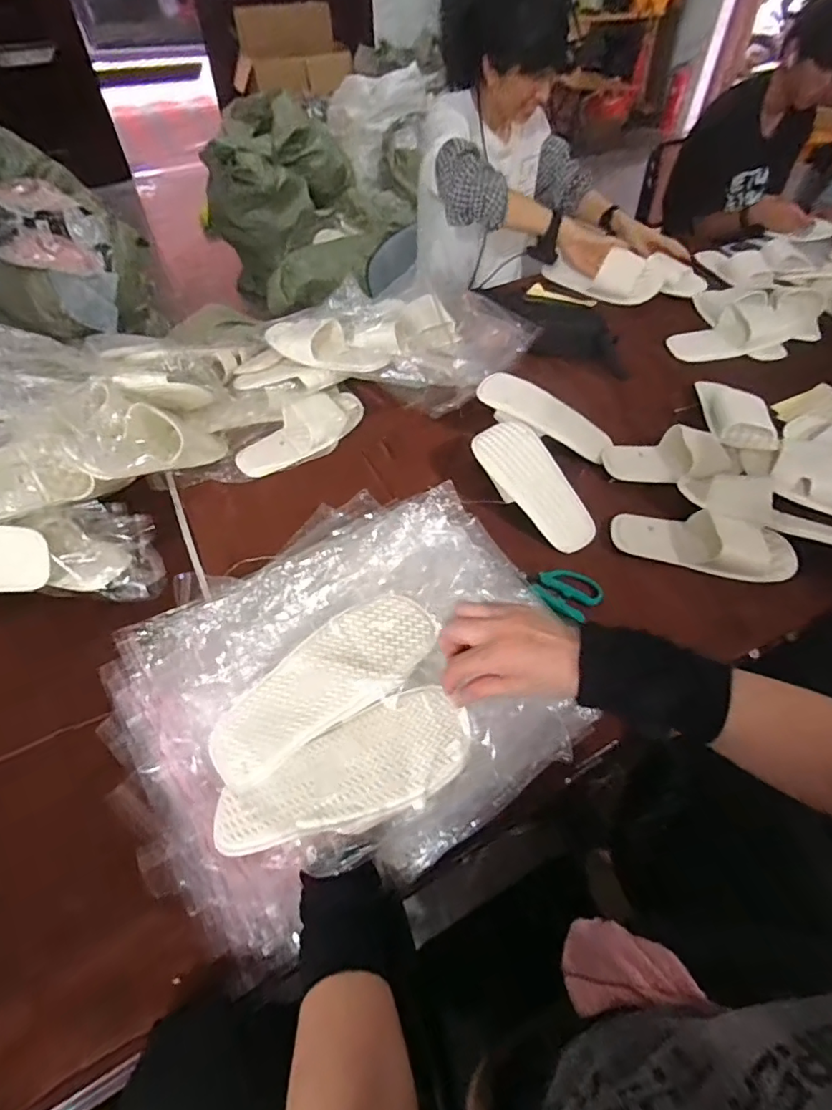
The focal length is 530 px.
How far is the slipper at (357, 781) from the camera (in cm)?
47.9
